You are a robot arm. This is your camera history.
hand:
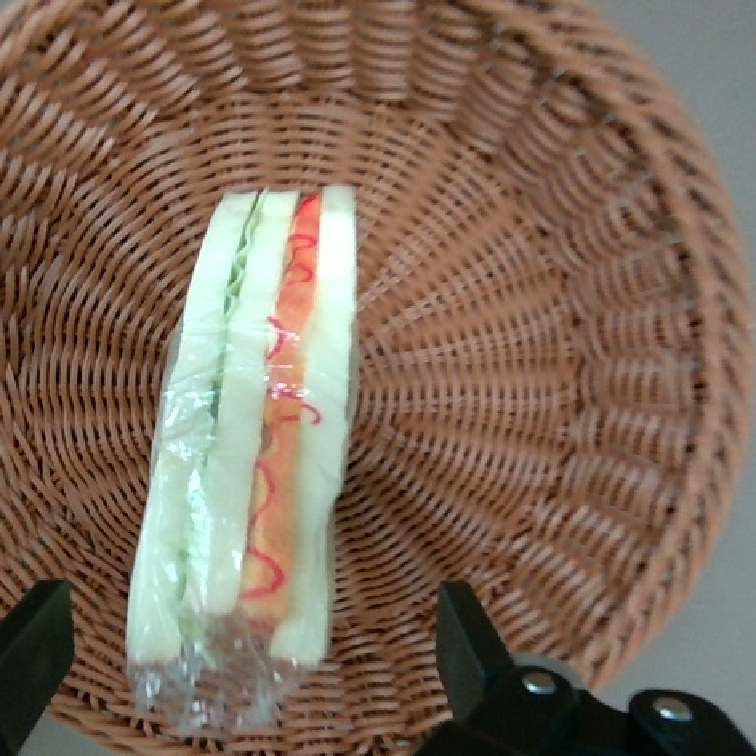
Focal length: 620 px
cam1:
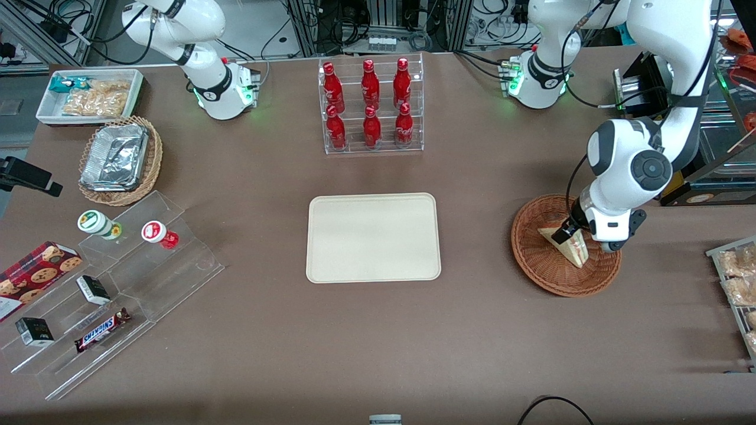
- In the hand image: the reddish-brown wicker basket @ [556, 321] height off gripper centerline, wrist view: up: 2.6 in
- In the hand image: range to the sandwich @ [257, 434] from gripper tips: 1.6 in
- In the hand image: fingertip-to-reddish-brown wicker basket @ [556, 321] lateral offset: right: 4.2 in
